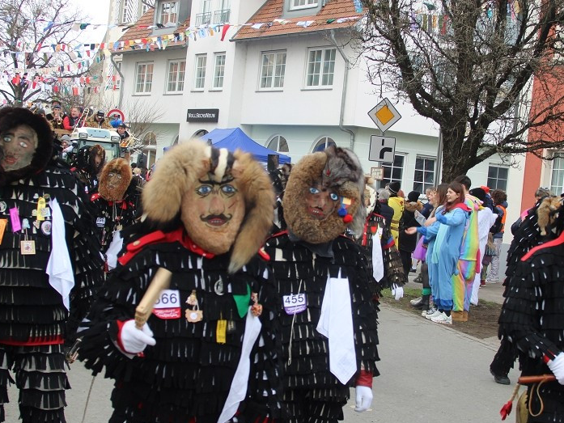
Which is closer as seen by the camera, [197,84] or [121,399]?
[121,399]

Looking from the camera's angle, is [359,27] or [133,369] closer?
[133,369]

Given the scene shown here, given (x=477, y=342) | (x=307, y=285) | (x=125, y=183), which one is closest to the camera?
(x=307, y=285)

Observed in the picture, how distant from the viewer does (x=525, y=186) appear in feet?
75.2

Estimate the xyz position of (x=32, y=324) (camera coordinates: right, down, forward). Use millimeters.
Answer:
(-1333, 607, 4406)

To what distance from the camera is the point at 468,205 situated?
11.0 m

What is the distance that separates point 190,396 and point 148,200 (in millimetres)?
806

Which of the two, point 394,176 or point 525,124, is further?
point 394,176

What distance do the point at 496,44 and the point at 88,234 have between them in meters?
8.83

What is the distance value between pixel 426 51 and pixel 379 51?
86cm

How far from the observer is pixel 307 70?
28.4 metres

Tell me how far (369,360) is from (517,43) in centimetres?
934

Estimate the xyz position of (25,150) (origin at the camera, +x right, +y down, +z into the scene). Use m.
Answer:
(-1.41, -0.34, 4.55)

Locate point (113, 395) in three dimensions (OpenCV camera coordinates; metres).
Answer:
(-0.70, 0.77, 3.40)

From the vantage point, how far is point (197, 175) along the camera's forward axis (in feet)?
11.0

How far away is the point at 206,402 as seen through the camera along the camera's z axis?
327 centimetres

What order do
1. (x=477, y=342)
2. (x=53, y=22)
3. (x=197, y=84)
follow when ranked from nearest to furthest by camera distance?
1. (x=477, y=342)
2. (x=53, y=22)
3. (x=197, y=84)

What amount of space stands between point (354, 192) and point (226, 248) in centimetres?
117

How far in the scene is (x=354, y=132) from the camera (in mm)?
26693

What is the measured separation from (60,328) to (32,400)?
1.34ft

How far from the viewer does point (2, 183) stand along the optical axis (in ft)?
14.7

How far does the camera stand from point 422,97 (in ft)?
43.7

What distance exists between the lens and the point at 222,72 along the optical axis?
3220 cm
